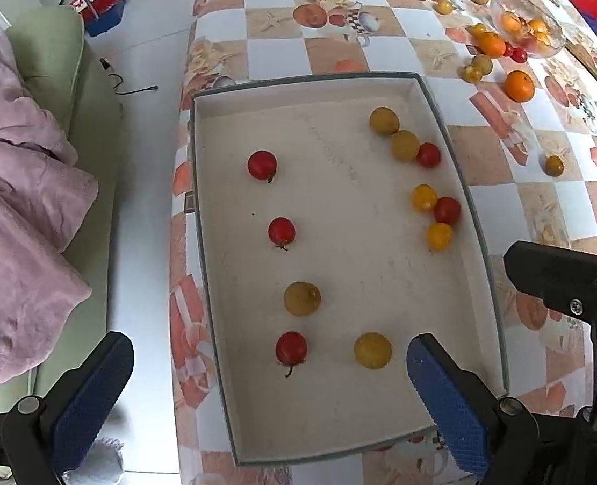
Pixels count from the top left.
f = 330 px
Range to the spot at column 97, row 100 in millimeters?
Approximately 626 millimeters.
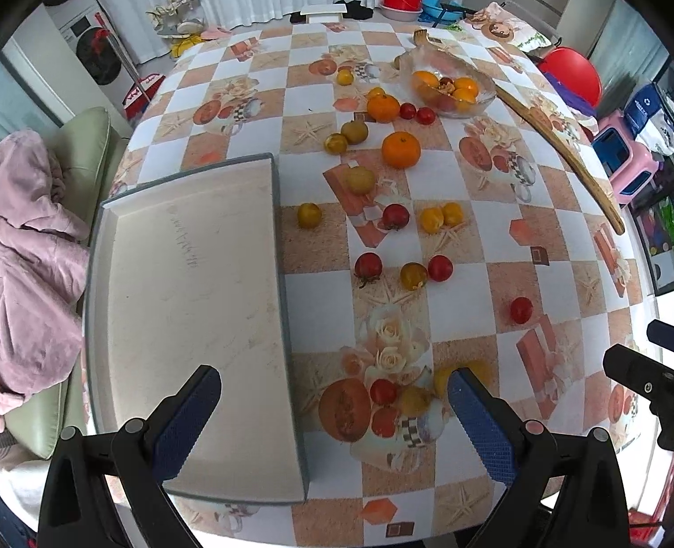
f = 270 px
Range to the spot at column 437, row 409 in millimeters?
Approximately 196 millimeters.
